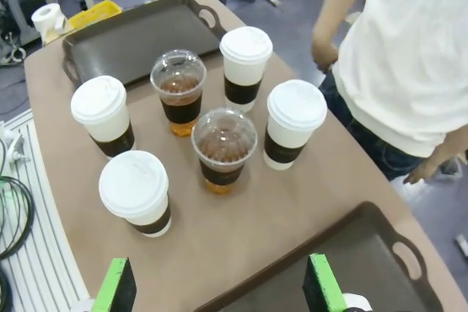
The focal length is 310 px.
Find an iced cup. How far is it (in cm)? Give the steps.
Position in the image: (224, 136)
Edge pixels: (199, 158), (256, 140)
Apparent size = √((256 − 199)² + (158 − 140)²) = 60 px
Real size ≈ 8.1 cm
Depth = focal length × real size ÷ apparent size = 310 × 8.1 ÷ 60 = 41.9 cm
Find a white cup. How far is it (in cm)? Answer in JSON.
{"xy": [246, 45], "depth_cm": 36.4}
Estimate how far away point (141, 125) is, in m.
0.602
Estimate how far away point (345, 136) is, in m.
0.609
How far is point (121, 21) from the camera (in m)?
0.749
